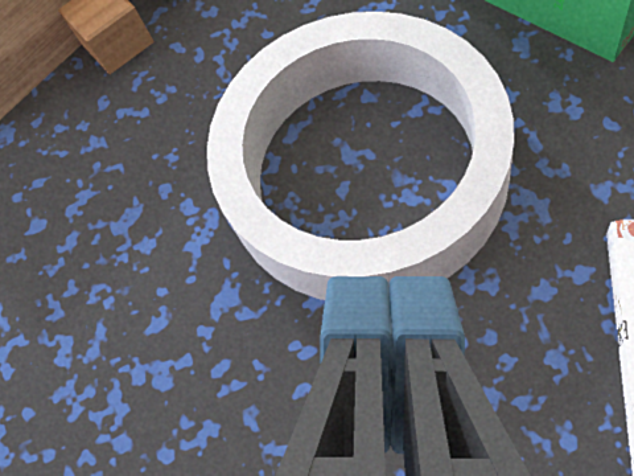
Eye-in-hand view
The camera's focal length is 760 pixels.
### What depth would a depth sensor at the camera report for the cube located at column 107, row 29?
~0.287 metres

### depth of the point at column 542, row 77
~0.269 metres

### Determine whether the point at column 280, row 143 is located at a distance greater than 0.4 metres from the camera.
No

